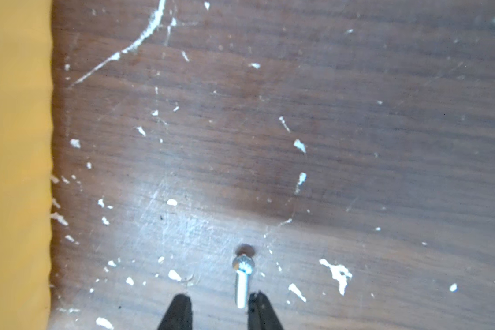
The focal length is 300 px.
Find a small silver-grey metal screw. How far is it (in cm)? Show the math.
Location: (242, 265)
Edges: (243, 253), (243, 308)
Apparent size = 308 - 253 = 55 px
True size ≈ 2.6 cm
Depth = focal length × true size / apparent size = 300 × 2.6 / 55 = 14.2 cm
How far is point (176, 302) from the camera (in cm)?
9.0
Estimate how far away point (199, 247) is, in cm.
13.6
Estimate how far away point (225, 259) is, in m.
0.136
